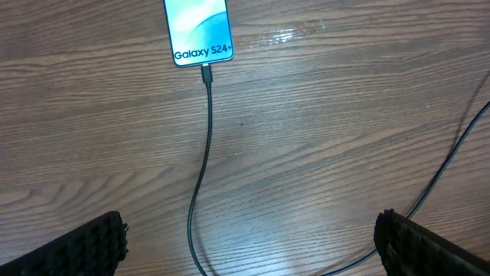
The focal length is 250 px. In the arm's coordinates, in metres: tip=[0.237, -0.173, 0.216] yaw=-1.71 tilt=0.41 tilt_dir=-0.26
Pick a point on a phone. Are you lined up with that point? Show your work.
Phone: at (197, 20)
Going straight down, the gripper lands at: (235, 156)
Error right in the picture ≈ -0.047 m
Error up in the picture ≈ 0.166 m
Picture right, in the arm's axes = (cos(yaw), sin(yaw)) = (cos(-1.71), sin(-1.71)) = (-0.139, -0.990)
Picture up, in the arm's axes = (-sin(yaw), cos(yaw)) = (0.990, -0.139)
Move = error right · picture right + error up · picture up = -0.047 · (-0.139, -0.990) + 0.166 · (0.990, -0.139) = (0.171, 0.023) m
Target = tip + move = (0.237, -0.173) + (0.171, 0.023) = (0.408, -0.150) m
Distance to move = √(0.171² + 0.023²) = 0.173 m
Lined up (within 0.02 m)? 0.173 ≥ 0.02, so no
